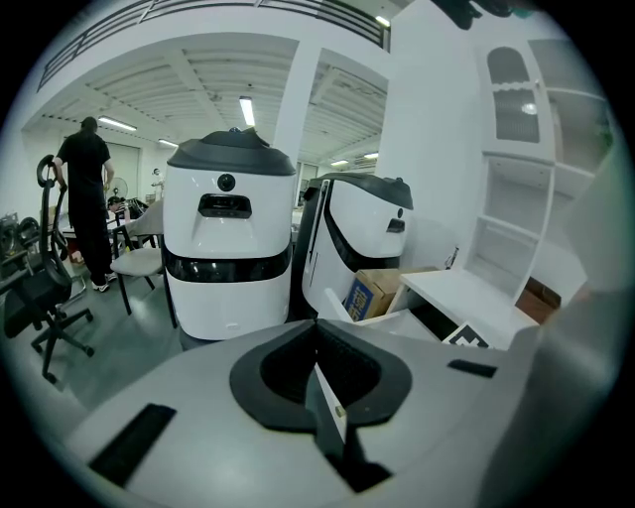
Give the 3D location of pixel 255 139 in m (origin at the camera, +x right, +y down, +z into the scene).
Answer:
(-0.199, -0.369, 0.407)

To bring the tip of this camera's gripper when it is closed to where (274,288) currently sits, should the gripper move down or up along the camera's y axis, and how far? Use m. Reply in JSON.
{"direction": "down", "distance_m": 0.100}

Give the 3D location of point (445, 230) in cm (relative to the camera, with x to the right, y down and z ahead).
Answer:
(76.6, -12.0, 71.4)

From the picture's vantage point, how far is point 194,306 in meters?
0.478

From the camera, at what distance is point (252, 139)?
398 mm

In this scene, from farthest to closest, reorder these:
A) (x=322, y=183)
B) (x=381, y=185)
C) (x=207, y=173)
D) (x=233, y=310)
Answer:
(x=322, y=183)
(x=381, y=185)
(x=233, y=310)
(x=207, y=173)

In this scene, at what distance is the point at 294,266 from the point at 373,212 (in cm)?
70.1

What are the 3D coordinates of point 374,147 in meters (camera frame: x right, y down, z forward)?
(1.399, -2.479, 3.015)

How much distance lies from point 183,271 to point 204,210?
236 millimetres

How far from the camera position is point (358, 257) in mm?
713

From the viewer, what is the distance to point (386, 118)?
110.1 centimetres

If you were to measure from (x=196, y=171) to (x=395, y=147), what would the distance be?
142.5 centimetres

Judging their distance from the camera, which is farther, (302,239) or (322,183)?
(302,239)

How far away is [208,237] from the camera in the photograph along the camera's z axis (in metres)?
0.432

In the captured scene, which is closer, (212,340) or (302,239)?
(212,340)

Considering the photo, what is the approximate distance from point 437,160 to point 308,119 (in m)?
2.985

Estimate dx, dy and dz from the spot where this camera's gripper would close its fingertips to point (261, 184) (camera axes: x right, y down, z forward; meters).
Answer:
(-0.183, -0.269, 0.332)

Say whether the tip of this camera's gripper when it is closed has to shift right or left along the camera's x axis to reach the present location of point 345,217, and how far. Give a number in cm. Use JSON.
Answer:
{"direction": "right", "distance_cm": 13.7}

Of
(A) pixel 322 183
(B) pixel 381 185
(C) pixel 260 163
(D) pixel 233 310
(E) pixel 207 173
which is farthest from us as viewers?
(A) pixel 322 183

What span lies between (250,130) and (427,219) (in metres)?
1.063

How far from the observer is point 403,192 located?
27.00 inches

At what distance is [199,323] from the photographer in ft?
1.651

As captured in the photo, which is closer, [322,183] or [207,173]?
[207,173]

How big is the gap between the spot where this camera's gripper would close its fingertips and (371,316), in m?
0.408

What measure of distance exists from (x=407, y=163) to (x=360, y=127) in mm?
2473

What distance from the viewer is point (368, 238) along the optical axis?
2.245ft

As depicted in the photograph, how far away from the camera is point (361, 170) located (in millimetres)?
3955
